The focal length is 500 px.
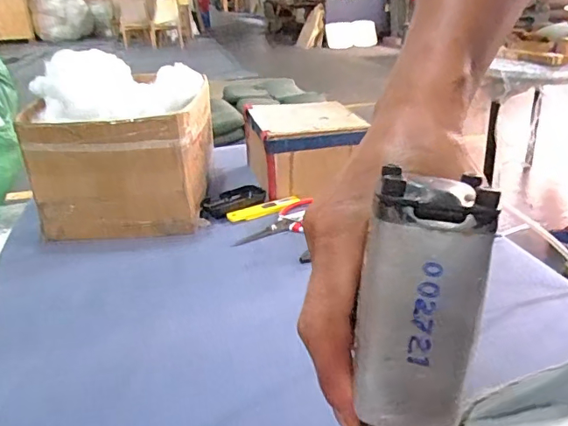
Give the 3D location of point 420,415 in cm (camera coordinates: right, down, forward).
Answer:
(4.9, 7.2, 17.6)

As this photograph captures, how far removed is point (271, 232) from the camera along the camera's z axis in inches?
31.92

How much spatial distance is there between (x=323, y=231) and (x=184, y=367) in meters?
0.371

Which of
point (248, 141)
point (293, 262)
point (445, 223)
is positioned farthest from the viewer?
point (248, 141)

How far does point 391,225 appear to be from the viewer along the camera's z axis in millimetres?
164

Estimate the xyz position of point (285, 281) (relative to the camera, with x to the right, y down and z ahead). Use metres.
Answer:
(0.003, 0.092, 0.682)

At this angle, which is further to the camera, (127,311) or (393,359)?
(127,311)

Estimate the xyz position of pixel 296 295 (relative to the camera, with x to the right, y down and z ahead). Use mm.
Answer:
(17, 105, 644)

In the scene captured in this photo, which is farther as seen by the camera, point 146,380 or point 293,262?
point 293,262

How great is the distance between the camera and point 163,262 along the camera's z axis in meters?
0.755

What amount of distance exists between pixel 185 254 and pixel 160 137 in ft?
0.581

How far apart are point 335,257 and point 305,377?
0.341 m

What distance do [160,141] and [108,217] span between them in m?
0.151

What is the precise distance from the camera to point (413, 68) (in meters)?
0.252

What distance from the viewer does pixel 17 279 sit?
71.9cm

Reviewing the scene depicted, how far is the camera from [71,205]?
0.785 meters

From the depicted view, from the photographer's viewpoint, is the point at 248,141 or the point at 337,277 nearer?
the point at 337,277

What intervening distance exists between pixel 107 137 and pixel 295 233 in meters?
0.314

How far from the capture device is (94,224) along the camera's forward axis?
804 millimetres

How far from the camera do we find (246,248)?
2.514 ft

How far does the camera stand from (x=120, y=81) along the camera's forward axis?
894 mm

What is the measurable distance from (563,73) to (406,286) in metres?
2.242

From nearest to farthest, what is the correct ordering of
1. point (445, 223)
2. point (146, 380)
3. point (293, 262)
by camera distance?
point (445, 223)
point (146, 380)
point (293, 262)
